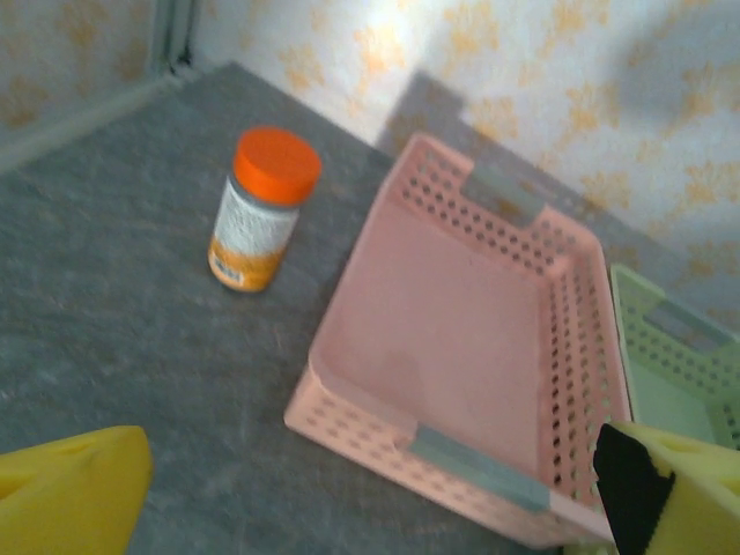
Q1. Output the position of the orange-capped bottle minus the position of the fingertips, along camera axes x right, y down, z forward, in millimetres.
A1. [-53, -96, 171]

